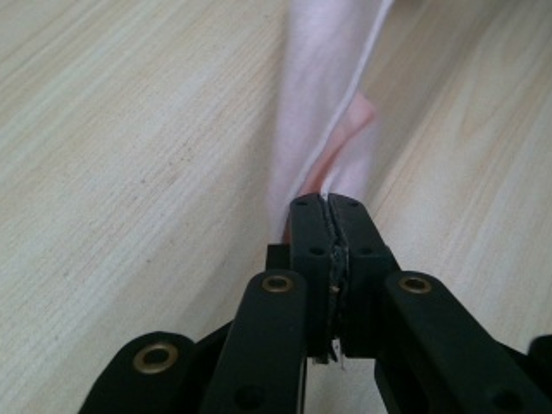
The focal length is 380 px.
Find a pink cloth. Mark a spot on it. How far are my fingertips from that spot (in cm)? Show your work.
Where the fingertips would meet: pixel (323, 232), depth ≈ 11.4 cm
Pink cloth: pixel (325, 131), depth ≈ 13.2 cm
Ahead = object depth − fingertip depth = 13.2 − 11.4 = 1.8 cm
Right of the fingertips ≈ 0.2 cm
Down from the fingertips ≈ -3.4 cm
Total distance = √(ahead² + right² + down²) = √(1.8² + 0.2² + (-3.4)²) = 3.9 cm
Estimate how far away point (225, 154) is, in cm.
13.9
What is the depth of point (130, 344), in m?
0.06
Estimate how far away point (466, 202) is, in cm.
14.3
